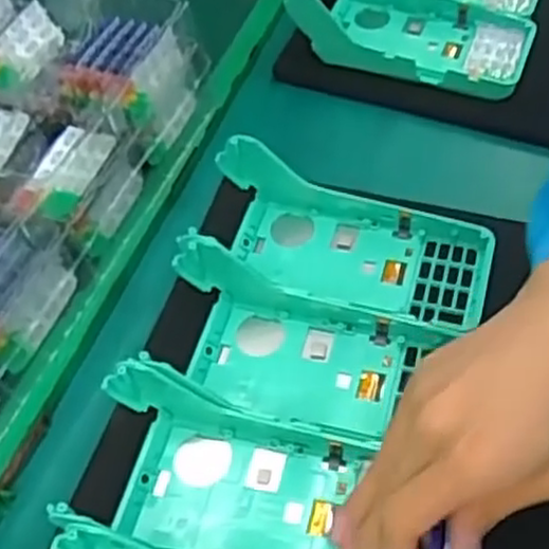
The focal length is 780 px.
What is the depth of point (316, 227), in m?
0.43
